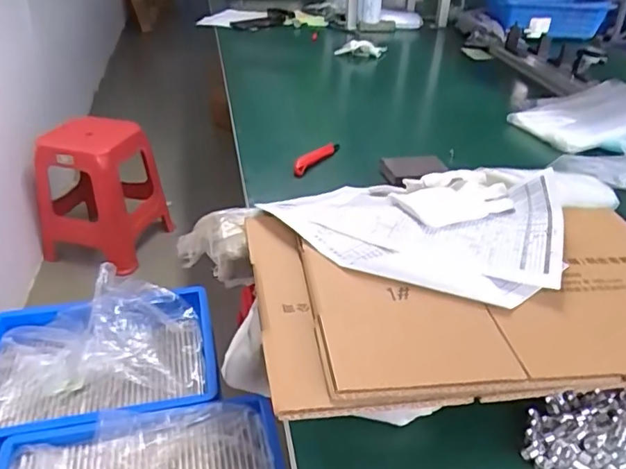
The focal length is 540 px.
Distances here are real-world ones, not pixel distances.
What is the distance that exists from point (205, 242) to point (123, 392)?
41.6 centimetres

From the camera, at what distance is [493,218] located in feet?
2.11

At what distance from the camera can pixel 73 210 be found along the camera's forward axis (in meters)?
1.89

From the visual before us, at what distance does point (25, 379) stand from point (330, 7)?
4.061 ft

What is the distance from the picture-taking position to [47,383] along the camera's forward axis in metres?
0.91

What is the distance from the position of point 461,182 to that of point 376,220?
135 millimetres

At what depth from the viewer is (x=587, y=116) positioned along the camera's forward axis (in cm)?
101.9

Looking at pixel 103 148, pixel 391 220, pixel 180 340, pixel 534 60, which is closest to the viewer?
pixel 391 220

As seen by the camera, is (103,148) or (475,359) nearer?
(475,359)

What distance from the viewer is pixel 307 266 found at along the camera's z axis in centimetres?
55.2

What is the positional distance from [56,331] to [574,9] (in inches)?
59.32

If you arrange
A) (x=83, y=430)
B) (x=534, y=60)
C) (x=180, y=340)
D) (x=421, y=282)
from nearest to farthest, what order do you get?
1. (x=421, y=282)
2. (x=83, y=430)
3. (x=180, y=340)
4. (x=534, y=60)

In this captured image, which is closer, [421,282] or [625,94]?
[421,282]

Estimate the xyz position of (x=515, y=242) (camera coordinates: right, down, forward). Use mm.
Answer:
(227, 9, 597)

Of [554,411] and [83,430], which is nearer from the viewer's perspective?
[554,411]

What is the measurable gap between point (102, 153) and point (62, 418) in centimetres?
108.4

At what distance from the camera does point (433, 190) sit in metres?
0.68

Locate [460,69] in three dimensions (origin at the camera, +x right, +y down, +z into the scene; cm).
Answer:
(44.0, -49.3, 159.5)

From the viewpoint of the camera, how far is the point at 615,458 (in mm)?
434

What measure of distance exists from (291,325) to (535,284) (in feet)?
0.82

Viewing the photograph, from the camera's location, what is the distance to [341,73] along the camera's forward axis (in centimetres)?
179.2

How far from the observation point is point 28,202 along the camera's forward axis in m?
1.94

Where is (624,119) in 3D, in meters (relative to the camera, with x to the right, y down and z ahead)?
(0.579, -0.213, 0.994)
